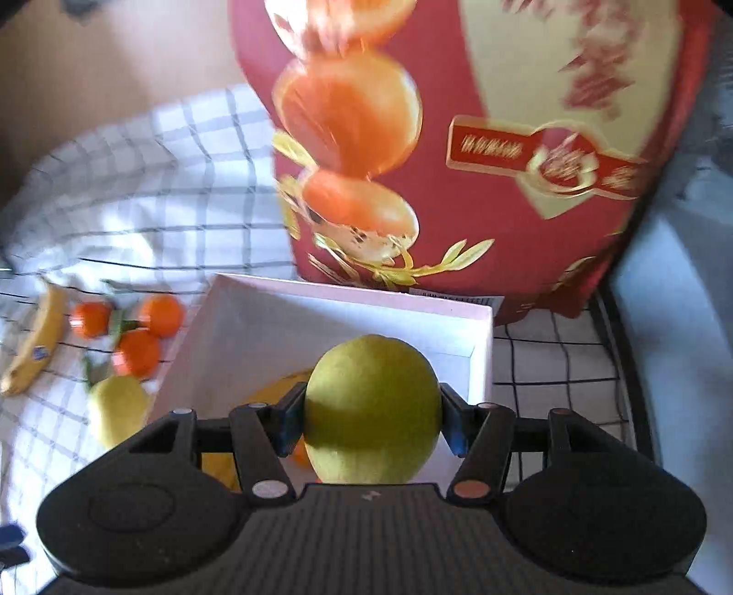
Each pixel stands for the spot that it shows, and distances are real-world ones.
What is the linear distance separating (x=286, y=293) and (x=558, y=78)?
204 millimetres

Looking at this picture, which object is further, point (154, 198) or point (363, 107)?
point (154, 198)

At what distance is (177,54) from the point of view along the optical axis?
197 mm

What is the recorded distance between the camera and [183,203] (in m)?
0.291

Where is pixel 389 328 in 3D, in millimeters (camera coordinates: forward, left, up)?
(223, -11, -14)

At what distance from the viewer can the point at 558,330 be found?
266 mm

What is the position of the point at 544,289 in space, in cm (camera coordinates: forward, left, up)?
(20.3, -11.2, 1.1)

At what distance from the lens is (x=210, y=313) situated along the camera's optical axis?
0.219 meters

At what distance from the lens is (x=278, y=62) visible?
142 millimetres

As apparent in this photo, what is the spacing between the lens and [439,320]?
20.7 centimetres

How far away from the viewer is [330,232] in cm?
22.2

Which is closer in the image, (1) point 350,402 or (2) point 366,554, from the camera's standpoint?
(2) point 366,554

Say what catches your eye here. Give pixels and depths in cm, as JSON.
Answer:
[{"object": "pear", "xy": [372, 409], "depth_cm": 10.0}, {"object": "box", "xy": [257, 330], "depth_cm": 25.0}, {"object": "tall red carton", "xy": [526, 137], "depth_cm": 13.4}]

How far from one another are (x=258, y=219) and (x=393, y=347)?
23.8cm

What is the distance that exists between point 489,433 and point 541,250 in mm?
139

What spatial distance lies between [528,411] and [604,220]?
0.147 metres

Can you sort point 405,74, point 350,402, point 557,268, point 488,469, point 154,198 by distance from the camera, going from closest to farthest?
point 488,469 < point 350,402 < point 405,74 < point 557,268 < point 154,198

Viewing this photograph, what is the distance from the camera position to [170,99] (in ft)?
0.762
